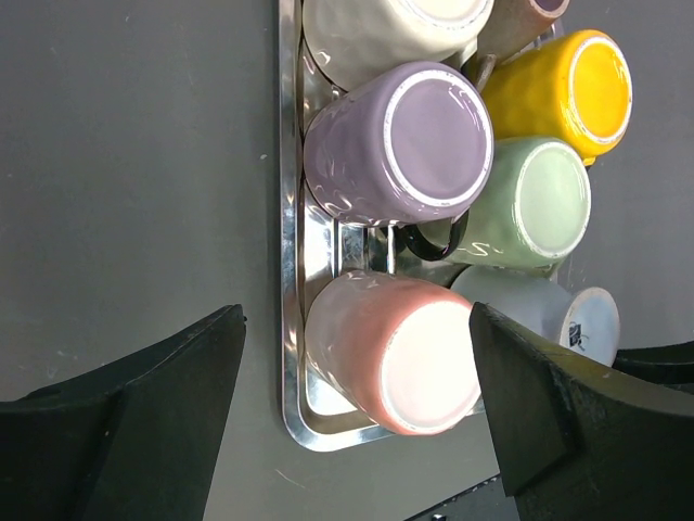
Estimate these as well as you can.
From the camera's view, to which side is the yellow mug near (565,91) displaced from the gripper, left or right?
right
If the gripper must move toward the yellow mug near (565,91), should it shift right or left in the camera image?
right
